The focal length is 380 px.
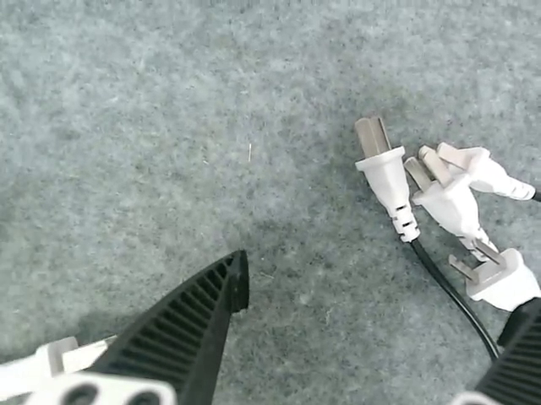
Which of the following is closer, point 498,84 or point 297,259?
point 297,259

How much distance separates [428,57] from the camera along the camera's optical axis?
18.9 cm

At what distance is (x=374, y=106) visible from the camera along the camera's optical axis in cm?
17.8

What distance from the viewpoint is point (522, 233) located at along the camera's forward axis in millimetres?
176

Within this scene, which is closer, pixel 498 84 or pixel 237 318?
pixel 237 318

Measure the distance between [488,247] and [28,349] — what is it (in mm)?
178

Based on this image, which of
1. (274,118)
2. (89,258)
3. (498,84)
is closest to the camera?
(89,258)

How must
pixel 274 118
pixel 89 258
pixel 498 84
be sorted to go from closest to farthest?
1. pixel 89 258
2. pixel 274 118
3. pixel 498 84

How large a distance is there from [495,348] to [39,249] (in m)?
0.184

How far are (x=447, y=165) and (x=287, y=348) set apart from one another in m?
0.099

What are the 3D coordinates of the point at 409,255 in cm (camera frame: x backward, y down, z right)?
(-16.5, 2.3, 5.6)

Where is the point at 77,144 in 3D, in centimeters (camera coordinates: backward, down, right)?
(-15.5, -2.4, -8.2)

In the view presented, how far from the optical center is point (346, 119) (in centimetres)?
17.5

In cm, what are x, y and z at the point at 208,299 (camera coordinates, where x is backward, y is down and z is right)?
(-10.6, 2.7, -2.0)

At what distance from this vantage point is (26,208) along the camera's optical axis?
146mm

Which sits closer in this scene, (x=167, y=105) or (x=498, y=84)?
(x=167, y=105)

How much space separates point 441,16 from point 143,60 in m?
0.150

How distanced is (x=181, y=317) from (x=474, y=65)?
7.24 inches

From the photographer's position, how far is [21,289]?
14.0cm

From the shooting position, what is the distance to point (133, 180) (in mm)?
155

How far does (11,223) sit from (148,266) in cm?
5.3

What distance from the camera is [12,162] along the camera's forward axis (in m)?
0.150

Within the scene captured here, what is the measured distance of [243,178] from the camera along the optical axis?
0.532 ft
